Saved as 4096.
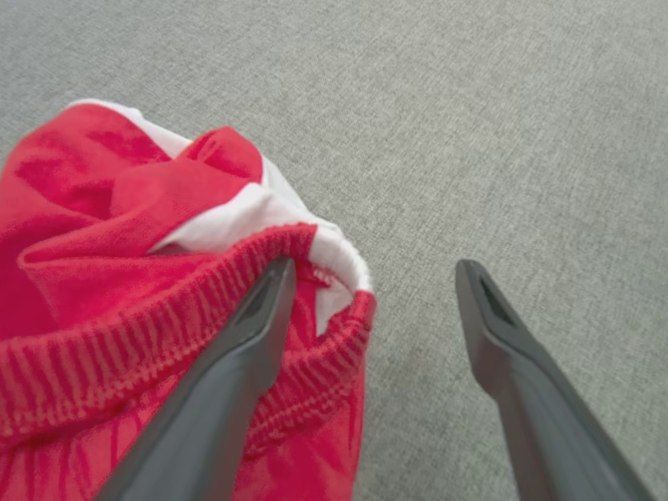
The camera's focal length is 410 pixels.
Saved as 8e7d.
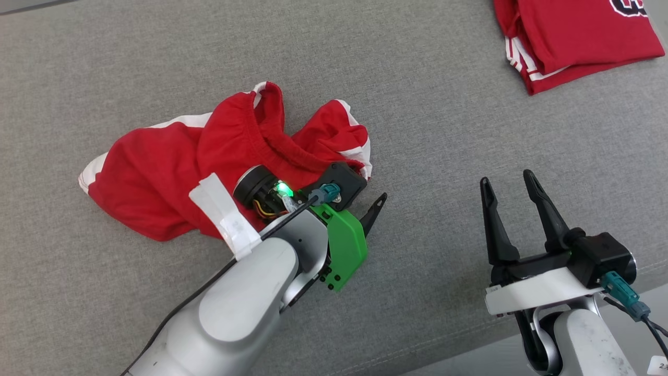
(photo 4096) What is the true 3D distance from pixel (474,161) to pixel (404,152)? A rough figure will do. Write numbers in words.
three centimetres
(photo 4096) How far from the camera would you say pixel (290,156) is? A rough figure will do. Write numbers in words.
sixteen centimetres
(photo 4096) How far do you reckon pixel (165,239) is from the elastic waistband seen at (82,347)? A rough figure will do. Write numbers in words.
three centimetres
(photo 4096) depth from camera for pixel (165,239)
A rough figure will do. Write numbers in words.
ten centimetres
